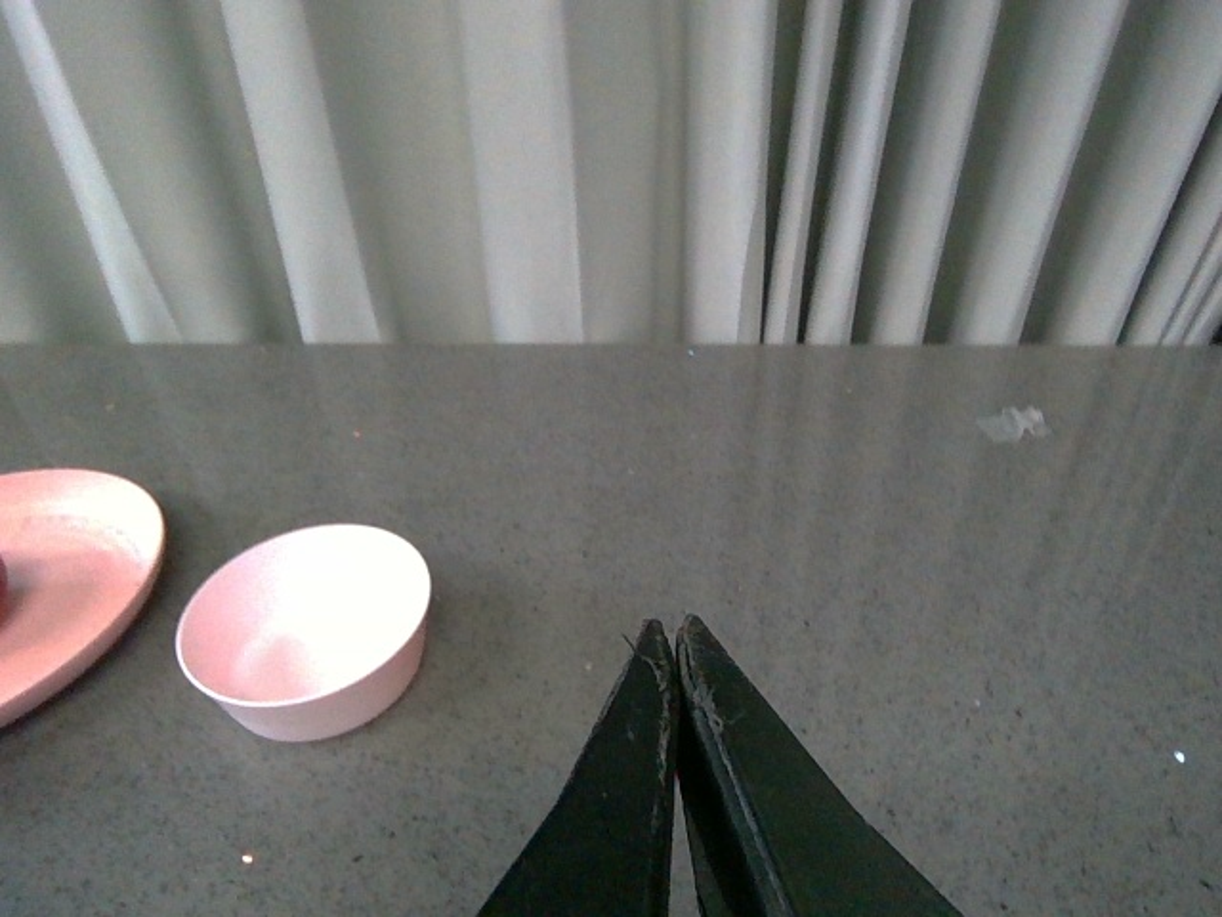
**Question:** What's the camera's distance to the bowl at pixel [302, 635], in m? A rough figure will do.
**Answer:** 0.40 m

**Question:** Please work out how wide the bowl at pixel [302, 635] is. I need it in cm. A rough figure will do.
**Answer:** 12 cm

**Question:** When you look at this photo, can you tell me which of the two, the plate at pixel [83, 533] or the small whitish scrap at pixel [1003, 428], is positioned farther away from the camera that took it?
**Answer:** the small whitish scrap

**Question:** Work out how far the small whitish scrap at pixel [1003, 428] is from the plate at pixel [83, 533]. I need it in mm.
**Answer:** 650 mm

